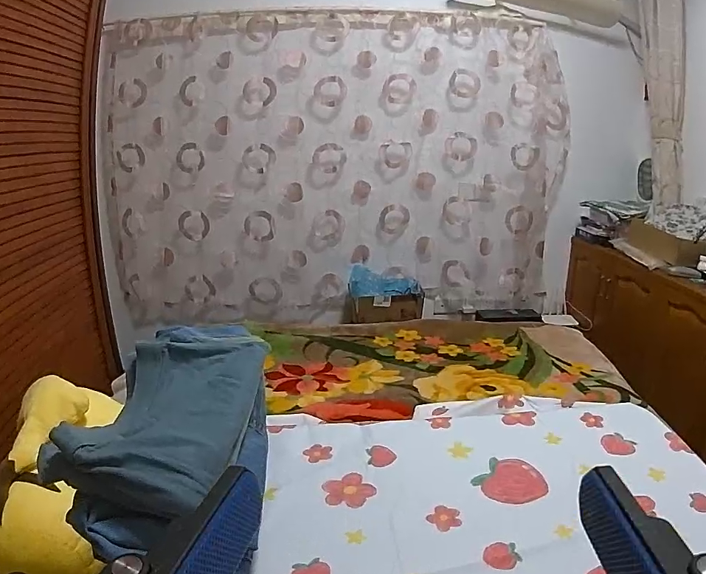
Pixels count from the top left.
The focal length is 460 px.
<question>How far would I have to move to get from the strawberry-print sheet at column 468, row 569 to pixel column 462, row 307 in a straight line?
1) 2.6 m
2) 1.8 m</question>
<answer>2) 1.8 m</answer>
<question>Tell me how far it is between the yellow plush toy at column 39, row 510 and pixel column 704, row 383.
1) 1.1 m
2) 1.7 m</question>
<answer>2) 1.7 m</answer>
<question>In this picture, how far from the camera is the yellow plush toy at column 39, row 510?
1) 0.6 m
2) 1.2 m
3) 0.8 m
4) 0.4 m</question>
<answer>4) 0.4 m</answer>
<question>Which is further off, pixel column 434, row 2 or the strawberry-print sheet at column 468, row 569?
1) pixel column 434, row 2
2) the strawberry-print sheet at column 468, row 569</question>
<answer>1) pixel column 434, row 2</answer>
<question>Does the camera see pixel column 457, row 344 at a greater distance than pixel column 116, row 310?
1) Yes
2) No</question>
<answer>2) No</answer>
